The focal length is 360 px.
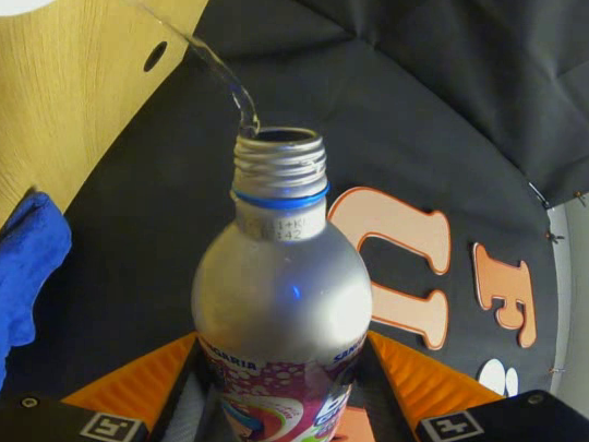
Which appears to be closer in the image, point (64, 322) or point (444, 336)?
point (64, 322)

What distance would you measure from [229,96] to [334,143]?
0.250 metres

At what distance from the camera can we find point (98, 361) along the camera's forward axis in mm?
392

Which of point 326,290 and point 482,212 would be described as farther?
point 482,212

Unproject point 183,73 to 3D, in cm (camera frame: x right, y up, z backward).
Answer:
(-23.5, 35.0, -66.5)

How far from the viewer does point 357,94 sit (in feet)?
2.617

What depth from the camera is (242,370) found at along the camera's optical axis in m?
0.107

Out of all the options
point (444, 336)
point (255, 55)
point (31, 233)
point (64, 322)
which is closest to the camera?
point (31, 233)

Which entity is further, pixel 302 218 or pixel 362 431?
pixel 362 431

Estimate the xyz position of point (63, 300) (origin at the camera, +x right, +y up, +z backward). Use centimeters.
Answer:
(-31.6, -13.6, -40.6)

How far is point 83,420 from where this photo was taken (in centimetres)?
6.7

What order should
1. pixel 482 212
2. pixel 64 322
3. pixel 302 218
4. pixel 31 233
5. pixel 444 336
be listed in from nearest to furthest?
pixel 302 218 → pixel 31 233 → pixel 64 322 → pixel 444 336 → pixel 482 212

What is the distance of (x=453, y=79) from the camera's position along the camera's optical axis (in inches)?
33.94

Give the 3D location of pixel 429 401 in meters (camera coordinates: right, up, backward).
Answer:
(0.042, -0.065, -0.091)

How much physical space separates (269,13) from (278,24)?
41 millimetres

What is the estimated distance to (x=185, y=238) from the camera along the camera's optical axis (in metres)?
0.526

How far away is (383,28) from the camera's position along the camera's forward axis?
31.16 inches

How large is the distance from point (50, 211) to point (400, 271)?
58.6cm

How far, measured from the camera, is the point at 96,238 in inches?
18.35

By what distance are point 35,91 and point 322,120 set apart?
0.620 meters

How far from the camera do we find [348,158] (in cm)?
73.6

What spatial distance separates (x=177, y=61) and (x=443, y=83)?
723 millimetres

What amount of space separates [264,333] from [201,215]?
0.478m
